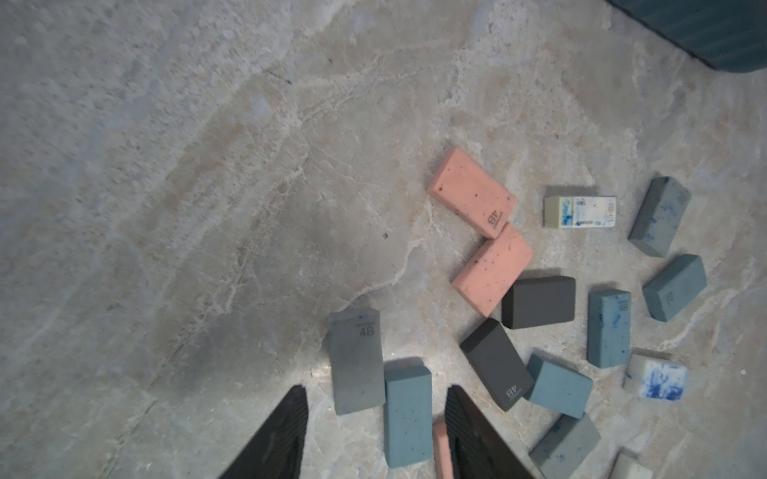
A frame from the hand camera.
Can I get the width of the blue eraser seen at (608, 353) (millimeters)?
27mm
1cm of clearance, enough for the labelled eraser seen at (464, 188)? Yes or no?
no
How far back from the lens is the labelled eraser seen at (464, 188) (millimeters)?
135mm
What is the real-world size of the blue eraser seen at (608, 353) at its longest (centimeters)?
4.7cm
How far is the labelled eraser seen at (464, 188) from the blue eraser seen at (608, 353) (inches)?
5.6in
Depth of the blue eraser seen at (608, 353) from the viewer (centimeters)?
16.9cm
